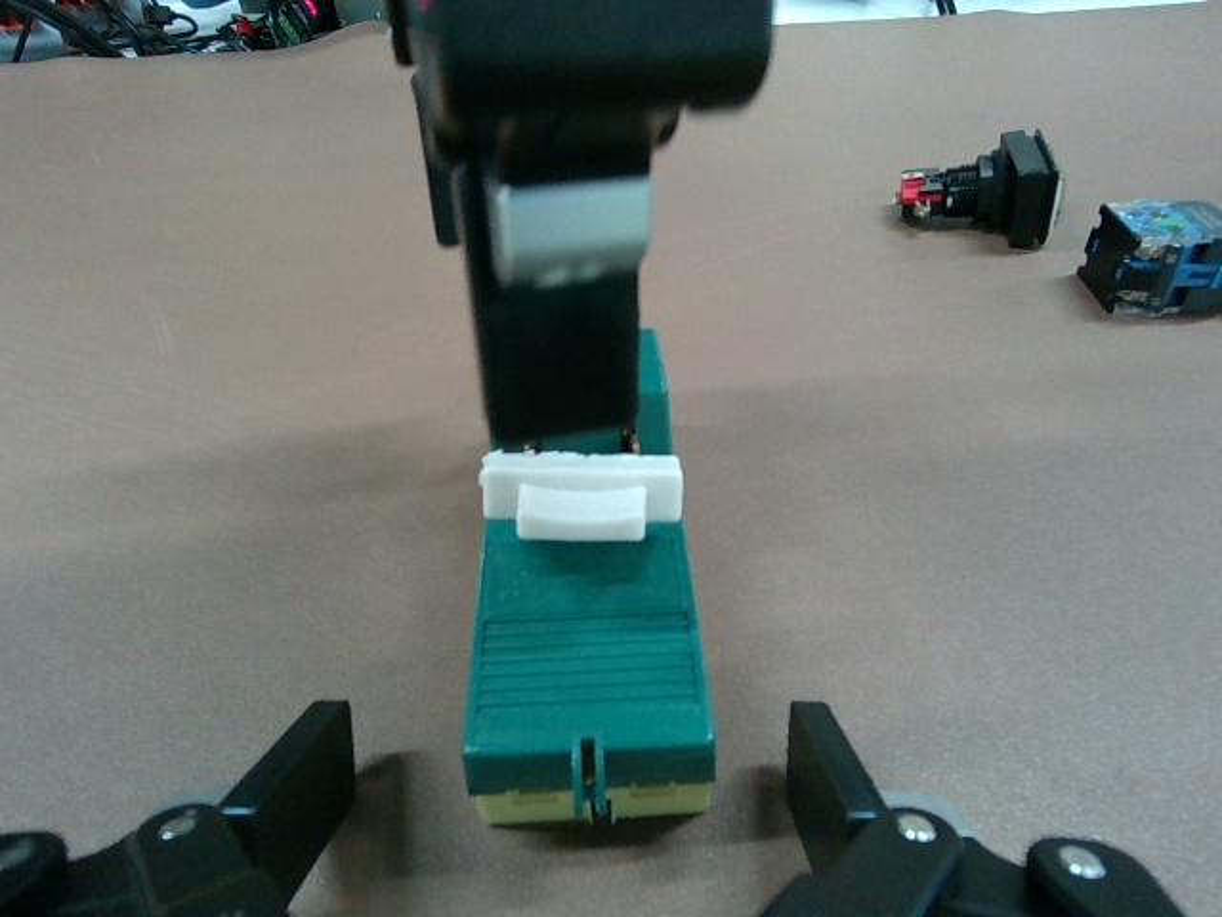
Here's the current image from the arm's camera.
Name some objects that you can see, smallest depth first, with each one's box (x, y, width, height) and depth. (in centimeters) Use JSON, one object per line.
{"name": "green plastic connector", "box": [464, 331, 252, 492], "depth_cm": 12.9}
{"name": "blue black relay", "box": [1077, 199, 145, 118], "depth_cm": 26.4}

